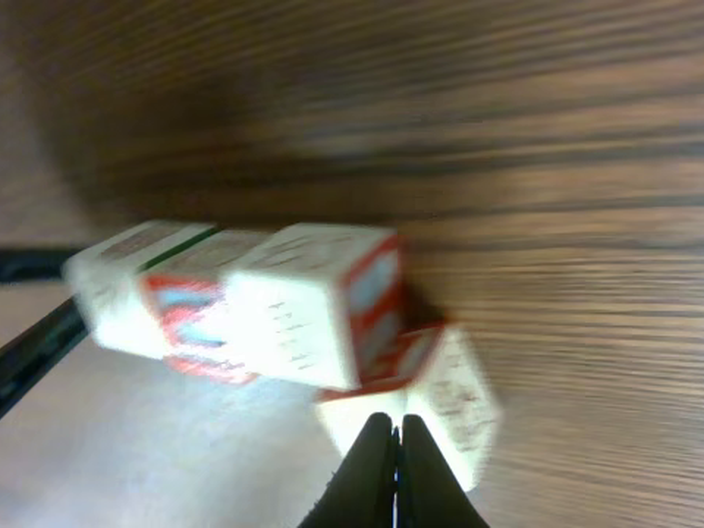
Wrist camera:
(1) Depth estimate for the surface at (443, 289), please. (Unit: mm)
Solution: 120
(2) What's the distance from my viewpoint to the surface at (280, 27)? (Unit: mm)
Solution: 112
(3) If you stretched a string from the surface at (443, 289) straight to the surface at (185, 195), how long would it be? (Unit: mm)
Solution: 86
